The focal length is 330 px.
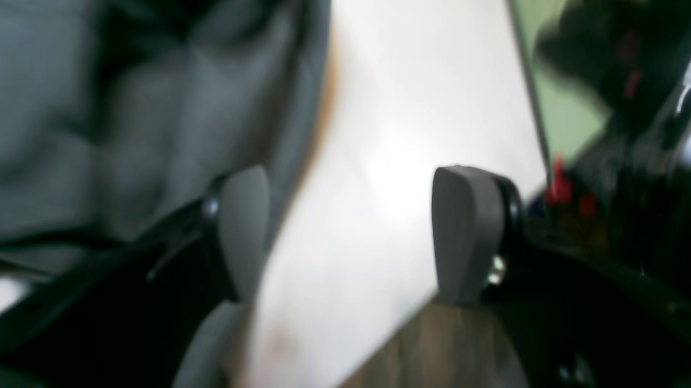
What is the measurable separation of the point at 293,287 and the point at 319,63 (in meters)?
0.144

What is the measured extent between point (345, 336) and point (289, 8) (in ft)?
0.688

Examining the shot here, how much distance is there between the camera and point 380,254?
0.232 m

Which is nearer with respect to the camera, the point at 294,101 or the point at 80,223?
the point at 80,223

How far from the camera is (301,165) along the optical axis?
208 millimetres

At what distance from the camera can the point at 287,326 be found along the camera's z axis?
0.191 metres

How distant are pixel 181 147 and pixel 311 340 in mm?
132

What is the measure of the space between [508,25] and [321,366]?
0.397 metres

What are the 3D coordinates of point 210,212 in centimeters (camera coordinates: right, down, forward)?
(-3.2, 0.4, 7.8)

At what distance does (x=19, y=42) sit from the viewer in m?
0.141

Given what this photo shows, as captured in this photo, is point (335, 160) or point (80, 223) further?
point (335, 160)

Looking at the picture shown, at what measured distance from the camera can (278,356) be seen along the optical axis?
0.186m

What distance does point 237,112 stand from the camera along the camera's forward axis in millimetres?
186

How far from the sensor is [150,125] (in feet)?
0.568

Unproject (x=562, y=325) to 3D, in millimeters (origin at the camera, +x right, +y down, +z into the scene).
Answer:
(44, 27, 64)

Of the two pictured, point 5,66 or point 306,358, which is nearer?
point 5,66

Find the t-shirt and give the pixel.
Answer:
[80,106]

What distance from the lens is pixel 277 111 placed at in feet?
0.667
